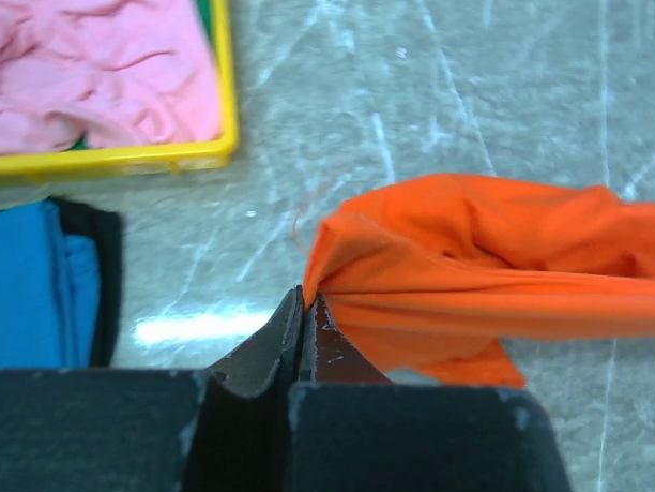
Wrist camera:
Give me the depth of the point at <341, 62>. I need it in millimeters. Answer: roughly 466 millimeters
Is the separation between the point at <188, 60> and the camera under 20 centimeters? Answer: no
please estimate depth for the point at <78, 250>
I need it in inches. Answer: roughly 13.7 inches
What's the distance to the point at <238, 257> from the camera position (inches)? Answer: roughly 15.7 inches
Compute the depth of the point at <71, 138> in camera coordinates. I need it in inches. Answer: roughly 14.8 inches
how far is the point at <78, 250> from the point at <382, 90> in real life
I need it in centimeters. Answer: roughly 34.0 centimeters
